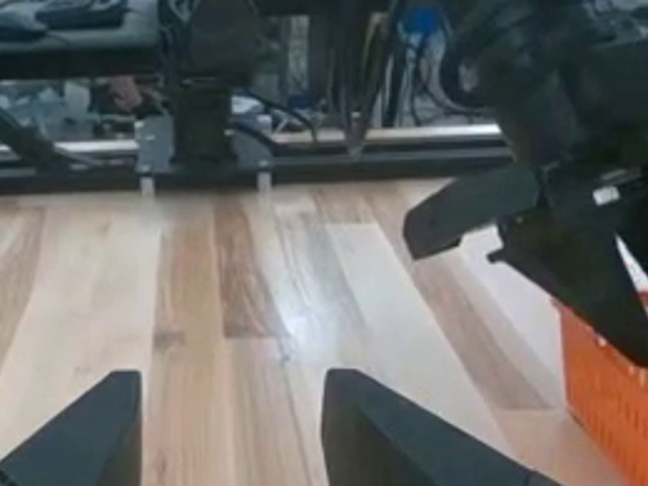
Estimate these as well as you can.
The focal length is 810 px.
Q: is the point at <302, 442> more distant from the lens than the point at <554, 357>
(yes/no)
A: no
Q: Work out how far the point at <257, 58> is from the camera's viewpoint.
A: 71.7 cm
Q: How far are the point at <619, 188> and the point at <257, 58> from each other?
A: 40.3 cm
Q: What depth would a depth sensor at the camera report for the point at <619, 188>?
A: 38.8 cm
